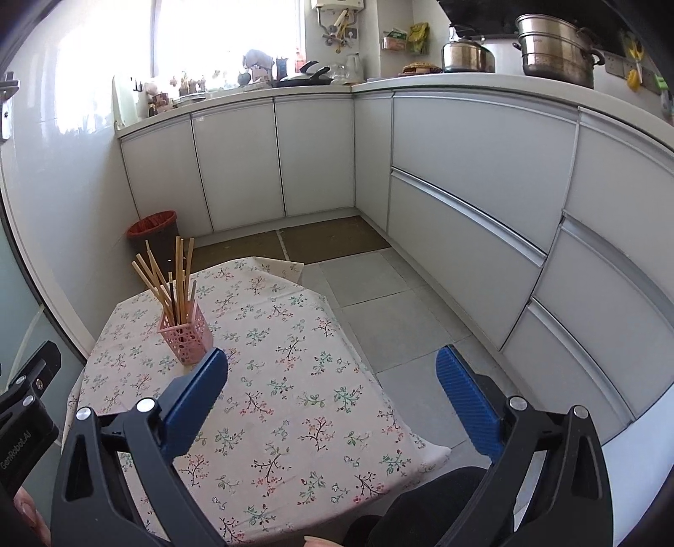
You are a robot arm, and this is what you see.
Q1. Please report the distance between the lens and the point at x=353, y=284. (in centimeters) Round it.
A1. About 104 centimeters

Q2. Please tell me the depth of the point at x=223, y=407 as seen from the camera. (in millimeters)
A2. About 365 millimeters

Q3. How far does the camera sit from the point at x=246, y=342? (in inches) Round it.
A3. About 19 inches

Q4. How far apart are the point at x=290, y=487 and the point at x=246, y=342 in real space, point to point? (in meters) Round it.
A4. About 0.29 meters

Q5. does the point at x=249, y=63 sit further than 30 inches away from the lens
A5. Yes

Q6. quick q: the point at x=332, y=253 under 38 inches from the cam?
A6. No

